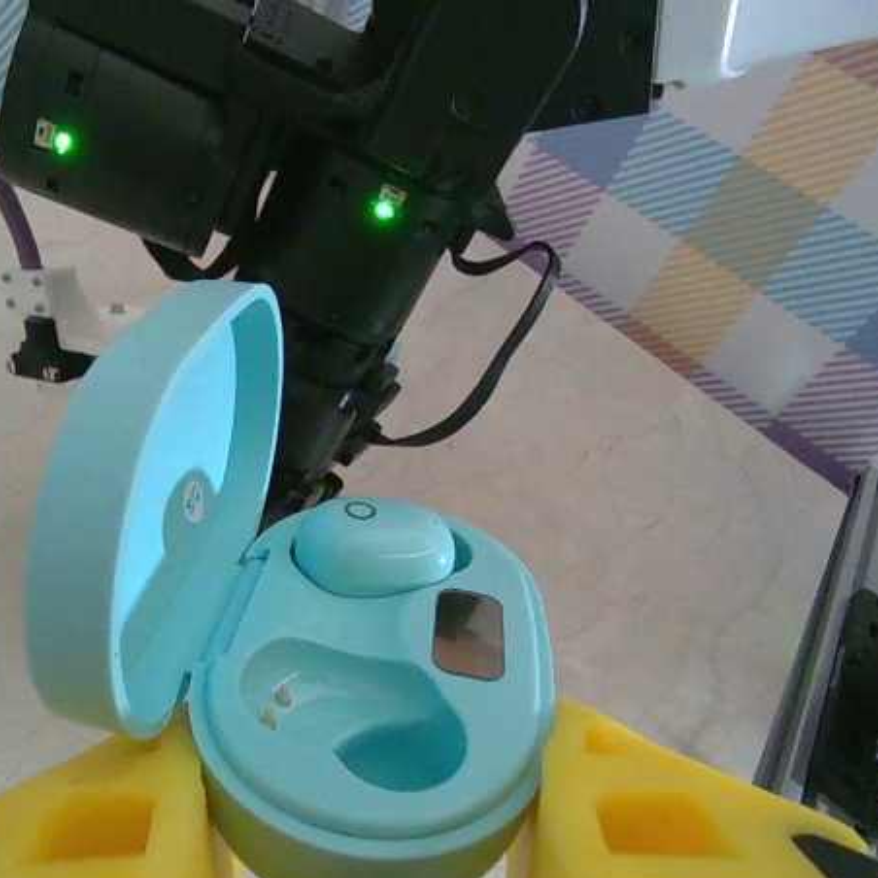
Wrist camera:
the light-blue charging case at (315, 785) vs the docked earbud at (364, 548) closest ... light-blue charging case
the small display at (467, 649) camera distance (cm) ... 8.8
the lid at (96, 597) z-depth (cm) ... 6.1
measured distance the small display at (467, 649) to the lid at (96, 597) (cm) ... 4.4
